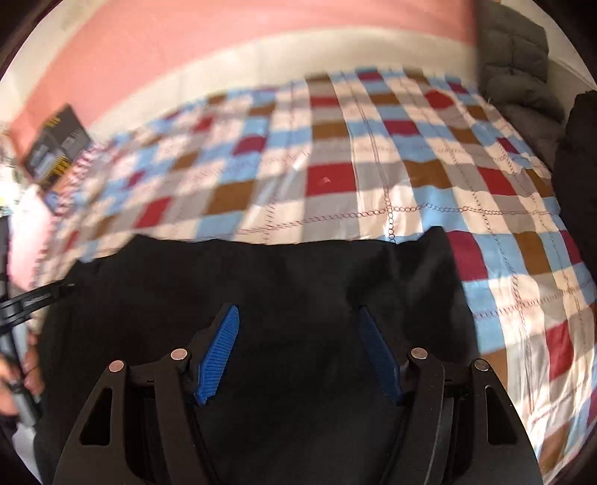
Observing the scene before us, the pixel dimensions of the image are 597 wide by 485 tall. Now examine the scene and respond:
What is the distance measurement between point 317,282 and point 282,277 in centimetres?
3.4

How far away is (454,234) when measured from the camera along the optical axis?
0.228 meters

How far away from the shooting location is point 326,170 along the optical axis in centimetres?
32.5

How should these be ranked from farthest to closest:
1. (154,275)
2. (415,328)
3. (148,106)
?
(148,106)
(154,275)
(415,328)

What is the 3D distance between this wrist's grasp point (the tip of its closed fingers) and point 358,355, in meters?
0.078

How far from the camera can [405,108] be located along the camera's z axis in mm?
416

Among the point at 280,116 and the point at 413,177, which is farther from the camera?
the point at 280,116

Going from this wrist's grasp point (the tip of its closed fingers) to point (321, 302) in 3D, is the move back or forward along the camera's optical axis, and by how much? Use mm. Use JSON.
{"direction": "forward", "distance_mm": 70}

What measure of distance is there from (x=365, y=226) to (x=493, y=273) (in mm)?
166

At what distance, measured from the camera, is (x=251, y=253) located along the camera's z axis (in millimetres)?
236

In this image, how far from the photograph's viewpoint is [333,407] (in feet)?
0.471

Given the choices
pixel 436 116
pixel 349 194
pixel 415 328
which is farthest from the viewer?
pixel 436 116

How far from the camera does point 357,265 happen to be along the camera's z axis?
0.215 m

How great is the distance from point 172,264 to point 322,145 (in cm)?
30.0

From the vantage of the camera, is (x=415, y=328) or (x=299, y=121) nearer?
(x=415, y=328)

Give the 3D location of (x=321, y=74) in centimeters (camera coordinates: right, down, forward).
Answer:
(7.1, -52.7, 53.4)

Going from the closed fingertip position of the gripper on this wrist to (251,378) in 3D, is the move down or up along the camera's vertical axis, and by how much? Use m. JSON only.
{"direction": "down", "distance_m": 0.068}

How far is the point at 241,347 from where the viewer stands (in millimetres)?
181

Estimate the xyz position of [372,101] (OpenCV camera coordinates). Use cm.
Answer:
(18.1, -36.0, 44.7)

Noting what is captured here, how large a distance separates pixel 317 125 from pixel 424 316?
393mm

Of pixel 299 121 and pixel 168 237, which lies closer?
pixel 168 237

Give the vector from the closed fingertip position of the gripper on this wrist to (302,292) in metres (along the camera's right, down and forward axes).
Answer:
(0.003, 0.001, 0.077)

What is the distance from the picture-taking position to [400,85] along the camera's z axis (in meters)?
0.458

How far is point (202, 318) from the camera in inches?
7.86

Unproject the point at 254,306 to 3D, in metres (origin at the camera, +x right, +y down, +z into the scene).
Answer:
(-0.039, 0.051, 0.203)

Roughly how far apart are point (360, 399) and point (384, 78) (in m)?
0.723

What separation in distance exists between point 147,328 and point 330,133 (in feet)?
1.372
